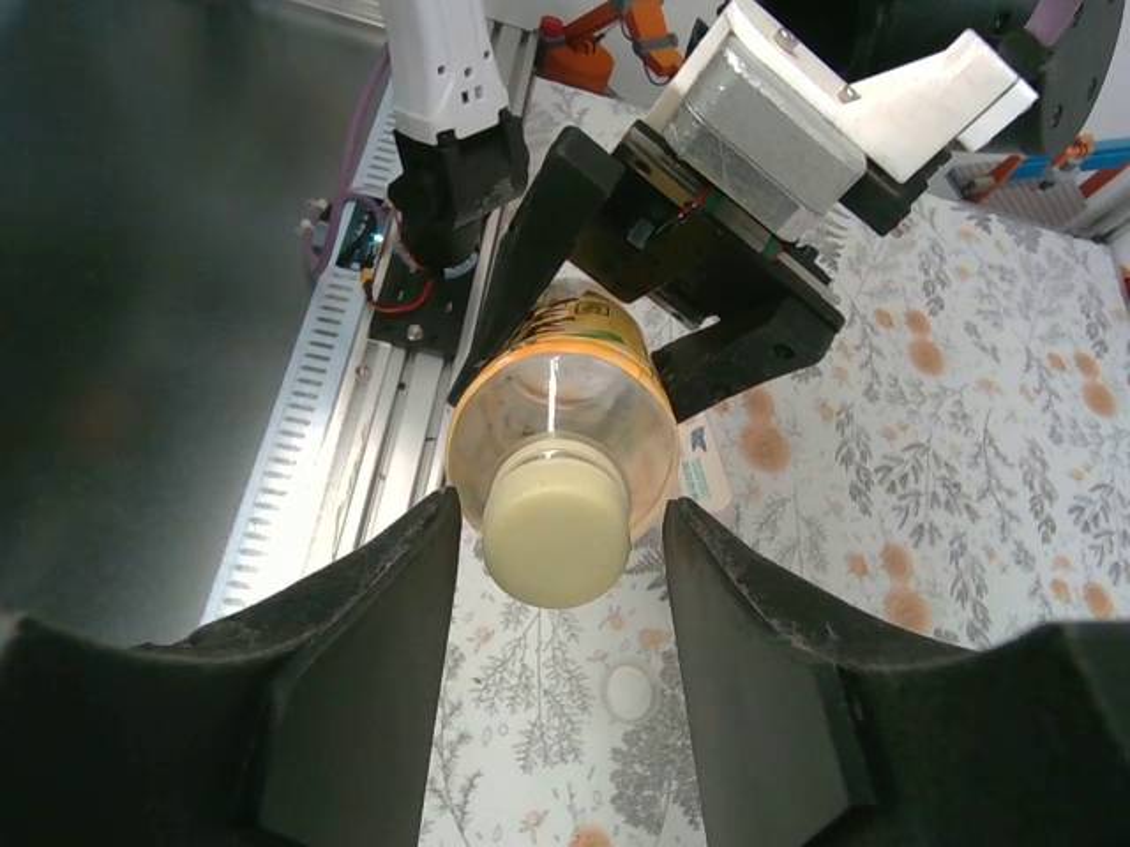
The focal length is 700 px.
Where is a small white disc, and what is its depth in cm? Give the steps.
Position in the image: (627, 692)
Endpoints: (630, 666), (630, 720)
Apparent size = 720 - 666 = 54 px
Physical size ~ 3.6 cm
Depth = focal length * physical size / apparent size = 700 * 3.6 / 54 = 46.7 cm
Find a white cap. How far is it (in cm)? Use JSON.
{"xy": [557, 524], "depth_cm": 13.5}
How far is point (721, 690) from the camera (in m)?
0.095
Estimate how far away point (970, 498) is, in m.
0.619
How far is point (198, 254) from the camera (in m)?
0.543
